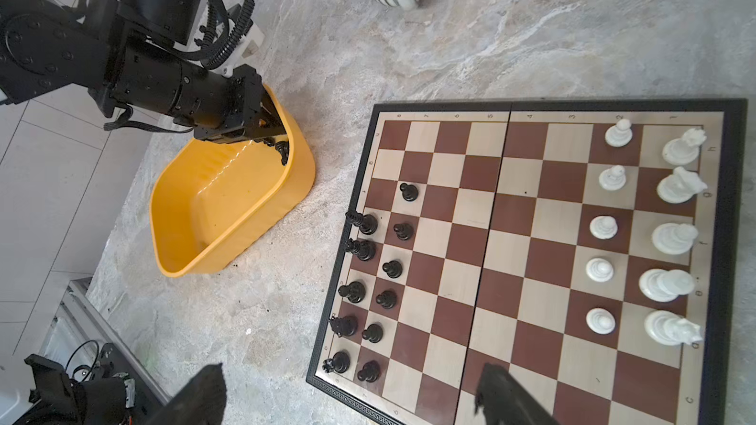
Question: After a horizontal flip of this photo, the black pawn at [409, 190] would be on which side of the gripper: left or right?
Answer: Left.

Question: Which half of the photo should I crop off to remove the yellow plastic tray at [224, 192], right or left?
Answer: Left.

